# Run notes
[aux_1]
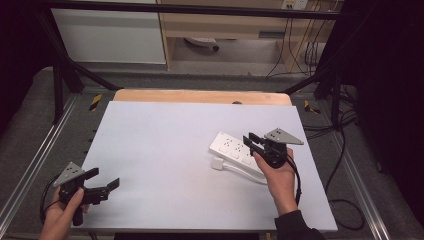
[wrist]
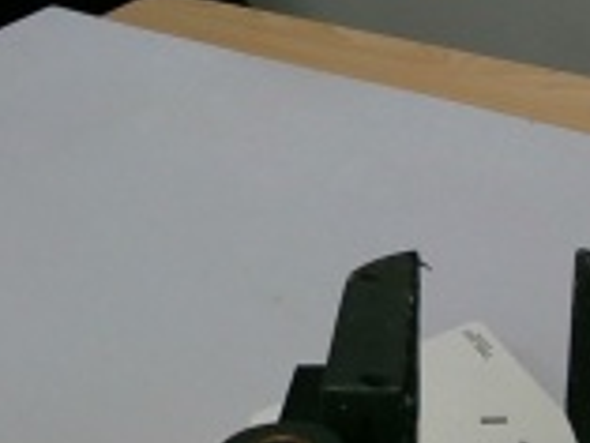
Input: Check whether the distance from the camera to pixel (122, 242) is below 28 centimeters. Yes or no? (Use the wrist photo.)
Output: No.
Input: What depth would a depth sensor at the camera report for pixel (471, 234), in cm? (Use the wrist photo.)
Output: 34.5 centimeters.
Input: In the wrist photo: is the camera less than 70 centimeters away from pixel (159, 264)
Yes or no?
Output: Yes.
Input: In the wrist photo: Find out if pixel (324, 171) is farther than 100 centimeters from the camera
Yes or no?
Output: No.
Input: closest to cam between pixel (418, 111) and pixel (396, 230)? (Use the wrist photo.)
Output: Pixel (396, 230).
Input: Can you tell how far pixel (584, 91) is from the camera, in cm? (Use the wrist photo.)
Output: 46.8 centimeters.
